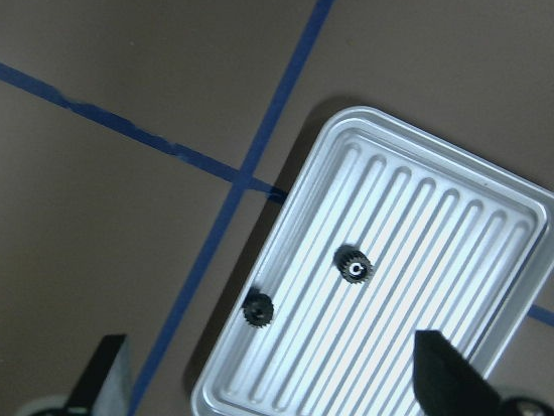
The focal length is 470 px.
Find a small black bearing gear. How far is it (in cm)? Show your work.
Pixel: (257, 305)
Endpoints: (250, 325), (265, 295)
Size in pixels = √((265 − 250)² + (325 − 295)²) = 34 px
Real size ≈ 2.3 cm
Depth = focal length × real size / size in pixels = 470 × 2.3 / 34 = 31.8 cm
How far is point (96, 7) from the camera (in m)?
0.293
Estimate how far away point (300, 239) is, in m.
0.327
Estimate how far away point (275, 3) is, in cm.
29.8
